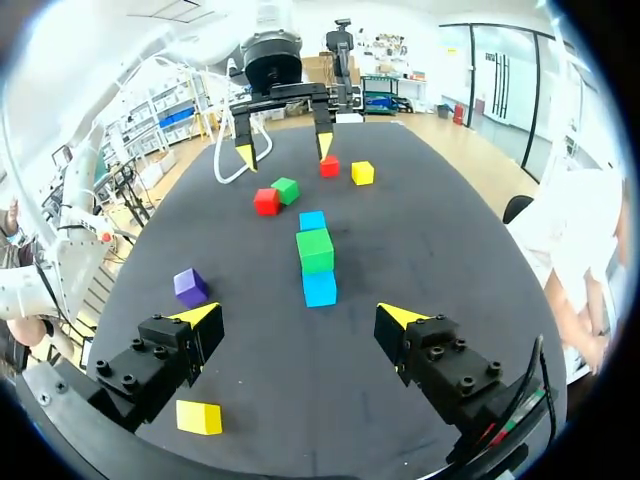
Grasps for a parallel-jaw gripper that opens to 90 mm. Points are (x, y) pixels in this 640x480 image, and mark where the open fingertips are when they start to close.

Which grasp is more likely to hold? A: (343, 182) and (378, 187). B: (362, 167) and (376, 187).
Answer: B

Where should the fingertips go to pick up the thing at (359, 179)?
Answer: [[347, 178], [376, 175]]

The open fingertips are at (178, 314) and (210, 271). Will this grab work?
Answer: Yes

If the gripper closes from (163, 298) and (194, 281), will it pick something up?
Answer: No

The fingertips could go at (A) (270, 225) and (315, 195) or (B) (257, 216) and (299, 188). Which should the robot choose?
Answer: B

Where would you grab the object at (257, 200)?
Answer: [[250, 203], [304, 199]]

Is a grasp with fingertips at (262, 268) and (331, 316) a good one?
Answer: No

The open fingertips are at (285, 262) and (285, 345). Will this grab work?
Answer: No

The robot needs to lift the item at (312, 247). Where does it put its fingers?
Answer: [[291, 273], [344, 267]]

